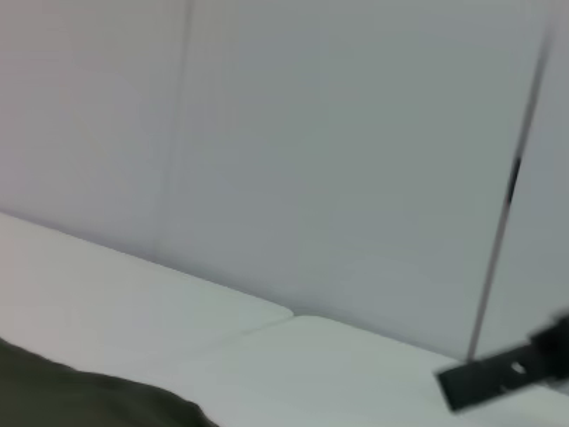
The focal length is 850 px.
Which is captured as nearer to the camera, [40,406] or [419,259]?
[40,406]

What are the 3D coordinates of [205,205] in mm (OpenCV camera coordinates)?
(-88, -8, 960)

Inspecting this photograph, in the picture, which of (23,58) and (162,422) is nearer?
(162,422)

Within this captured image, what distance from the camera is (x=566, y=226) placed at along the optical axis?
783 millimetres

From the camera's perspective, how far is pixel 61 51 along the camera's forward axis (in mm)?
1025

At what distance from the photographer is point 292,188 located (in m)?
0.909

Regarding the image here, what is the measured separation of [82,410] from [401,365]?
0.330 m

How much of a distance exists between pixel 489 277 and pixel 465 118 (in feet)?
0.506

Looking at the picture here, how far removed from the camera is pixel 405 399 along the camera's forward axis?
691 millimetres

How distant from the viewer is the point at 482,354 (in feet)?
2.709

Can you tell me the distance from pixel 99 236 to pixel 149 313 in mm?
261

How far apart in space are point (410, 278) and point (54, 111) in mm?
475

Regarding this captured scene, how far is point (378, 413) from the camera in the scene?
65.1 centimetres

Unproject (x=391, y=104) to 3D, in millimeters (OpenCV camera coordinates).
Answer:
(106, -108, 852)

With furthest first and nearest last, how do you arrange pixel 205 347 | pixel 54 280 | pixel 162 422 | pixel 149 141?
pixel 149 141 → pixel 54 280 → pixel 205 347 → pixel 162 422

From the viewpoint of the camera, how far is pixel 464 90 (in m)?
0.817

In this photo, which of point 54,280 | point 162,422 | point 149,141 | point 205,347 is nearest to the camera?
point 162,422

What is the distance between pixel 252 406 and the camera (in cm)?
61.7

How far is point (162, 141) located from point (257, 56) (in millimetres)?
151

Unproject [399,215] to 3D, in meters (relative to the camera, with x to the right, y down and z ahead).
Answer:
(0.116, 0.002, 0.857)

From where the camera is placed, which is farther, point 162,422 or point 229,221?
point 229,221

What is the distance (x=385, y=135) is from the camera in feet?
2.810

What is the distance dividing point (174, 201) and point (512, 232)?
38.1cm
